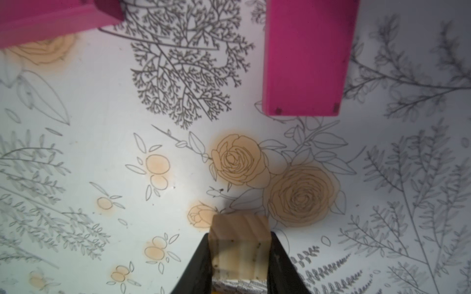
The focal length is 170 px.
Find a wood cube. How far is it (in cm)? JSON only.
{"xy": [239, 237], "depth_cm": 7.7}
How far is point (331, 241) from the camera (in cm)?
10.3
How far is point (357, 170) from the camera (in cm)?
8.8
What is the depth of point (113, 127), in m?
0.082
